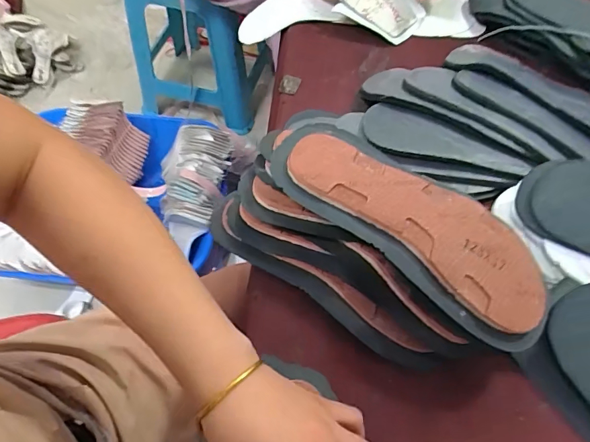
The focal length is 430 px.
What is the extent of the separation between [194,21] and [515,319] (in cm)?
143.3

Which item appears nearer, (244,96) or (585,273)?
(585,273)

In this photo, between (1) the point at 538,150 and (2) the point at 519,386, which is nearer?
(2) the point at 519,386

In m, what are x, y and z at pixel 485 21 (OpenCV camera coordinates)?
(0.260, -0.272, 0.585)

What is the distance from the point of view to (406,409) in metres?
0.337

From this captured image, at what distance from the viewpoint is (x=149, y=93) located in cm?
135.9

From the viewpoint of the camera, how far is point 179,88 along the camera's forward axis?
1.280 m

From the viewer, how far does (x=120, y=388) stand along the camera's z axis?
0.413 metres

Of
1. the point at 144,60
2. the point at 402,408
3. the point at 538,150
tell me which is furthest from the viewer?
the point at 144,60

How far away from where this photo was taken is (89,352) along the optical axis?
420mm

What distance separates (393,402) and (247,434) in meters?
0.133

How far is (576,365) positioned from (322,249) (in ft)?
0.728

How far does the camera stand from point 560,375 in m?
0.354

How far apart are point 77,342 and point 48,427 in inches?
4.44

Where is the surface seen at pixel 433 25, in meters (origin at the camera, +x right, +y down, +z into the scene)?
(0.195, -0.274, 0.602)

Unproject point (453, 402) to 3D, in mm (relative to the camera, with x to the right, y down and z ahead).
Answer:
(126, 144, 341)

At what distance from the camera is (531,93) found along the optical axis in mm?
481

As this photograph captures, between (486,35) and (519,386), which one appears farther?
(486,35)

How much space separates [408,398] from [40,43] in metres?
1.619

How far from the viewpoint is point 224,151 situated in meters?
1.088

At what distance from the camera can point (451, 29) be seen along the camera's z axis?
59.9 cm

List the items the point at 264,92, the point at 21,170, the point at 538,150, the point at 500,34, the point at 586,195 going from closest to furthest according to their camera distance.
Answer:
the point at 21,170 → the point at 586,195 → the point at 538,150 → the point at 500,34 → the point at 264,92

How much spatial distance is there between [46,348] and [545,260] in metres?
0.478
